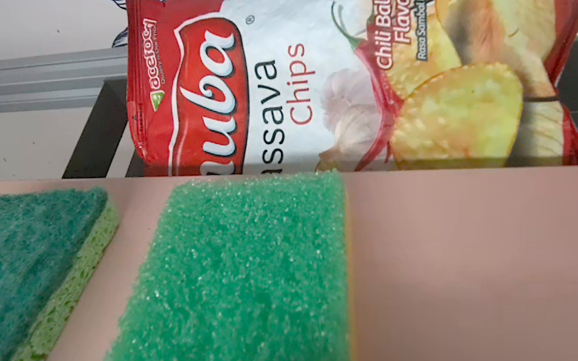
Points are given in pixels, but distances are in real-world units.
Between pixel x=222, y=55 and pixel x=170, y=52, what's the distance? 1.6 in
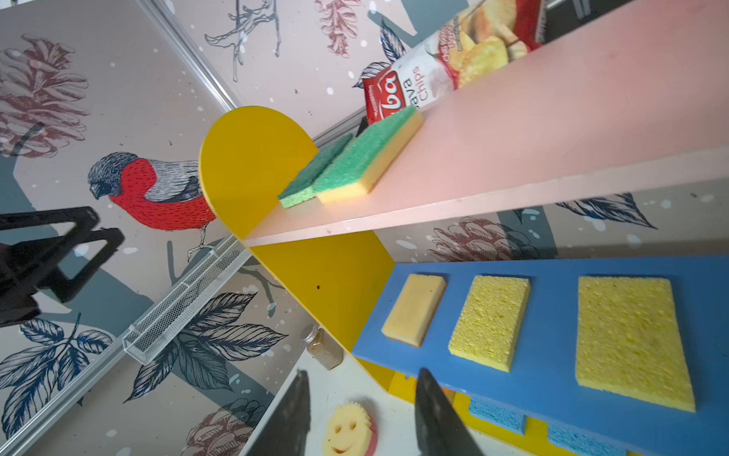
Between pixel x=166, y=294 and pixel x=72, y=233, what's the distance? 20.4 in
